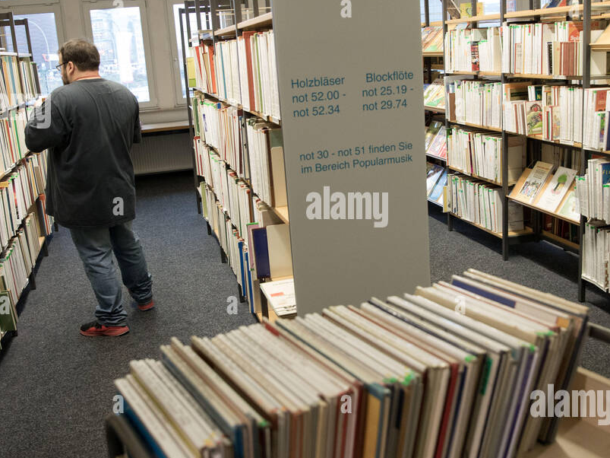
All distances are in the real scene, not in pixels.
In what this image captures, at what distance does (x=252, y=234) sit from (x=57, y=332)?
1.60 metres

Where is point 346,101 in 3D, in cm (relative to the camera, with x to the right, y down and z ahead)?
(16, -50, 267)

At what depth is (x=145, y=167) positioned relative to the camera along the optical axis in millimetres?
9159

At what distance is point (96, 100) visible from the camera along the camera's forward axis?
12.9 ft

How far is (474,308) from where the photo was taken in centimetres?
134

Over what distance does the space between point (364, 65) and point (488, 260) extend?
111 inches

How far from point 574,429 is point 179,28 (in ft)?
27.9

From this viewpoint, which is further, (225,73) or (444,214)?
(444,214)

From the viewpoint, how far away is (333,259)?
2789 millimetres

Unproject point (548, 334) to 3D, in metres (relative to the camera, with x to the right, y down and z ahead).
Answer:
(0.44, 0.19, 1.20)

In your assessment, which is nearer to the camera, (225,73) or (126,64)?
(225,73)

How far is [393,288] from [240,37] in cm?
165

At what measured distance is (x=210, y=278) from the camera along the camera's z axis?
16.8 ft

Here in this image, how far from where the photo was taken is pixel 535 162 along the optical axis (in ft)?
16.5

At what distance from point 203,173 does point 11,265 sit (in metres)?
2.31

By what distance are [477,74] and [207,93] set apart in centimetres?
221

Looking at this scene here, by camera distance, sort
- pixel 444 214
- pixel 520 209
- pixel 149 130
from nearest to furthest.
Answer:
pixel 520 209, pixel 444 214, pixel 149 130

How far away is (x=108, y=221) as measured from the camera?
405 cm

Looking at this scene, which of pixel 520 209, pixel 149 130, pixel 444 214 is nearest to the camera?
pixel 520 209

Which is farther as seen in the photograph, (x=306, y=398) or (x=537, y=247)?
(x=537, y=247)

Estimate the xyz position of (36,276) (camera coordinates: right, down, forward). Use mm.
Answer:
(-2137, 382, 5587)

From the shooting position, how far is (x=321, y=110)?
2648mm

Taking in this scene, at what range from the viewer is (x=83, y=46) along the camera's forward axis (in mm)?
4017
